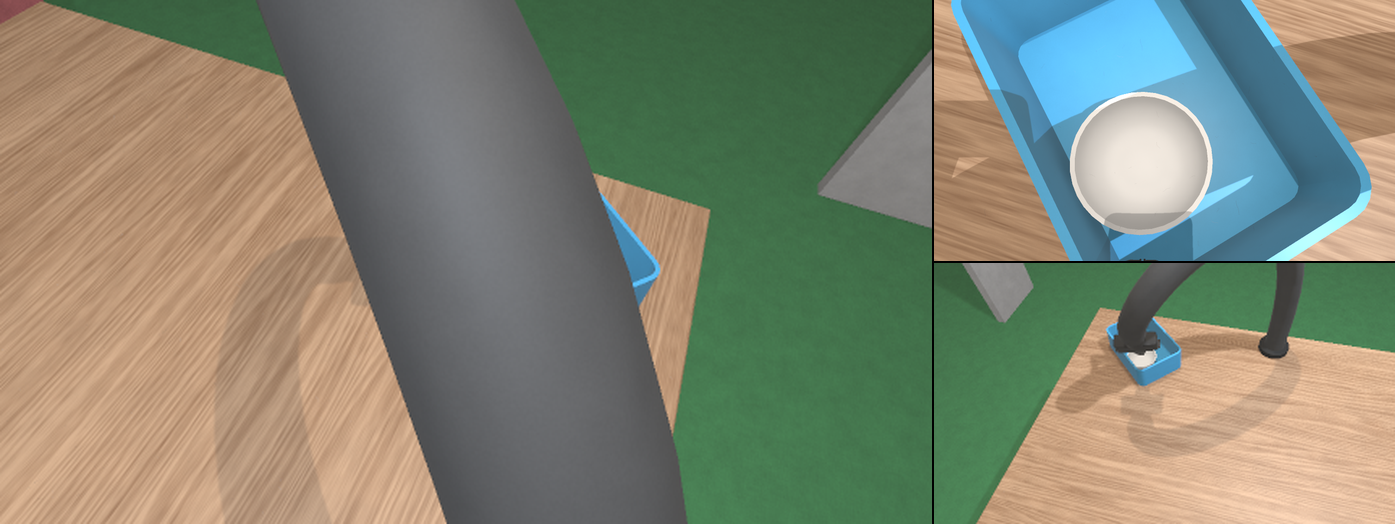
1. Looking at this photo, what's the depth of the bin near [1193, 63]?
22.5 centimeters
2. What's the depth of the bowl near [1141, 163] in this frame?
20.5 centimeters
3. Depth estimate for the point at [1023, 166], please.
21.0 centimeters
4. Can you tell how far the point at [945, 253] is from the camera?
19.8 centimeters
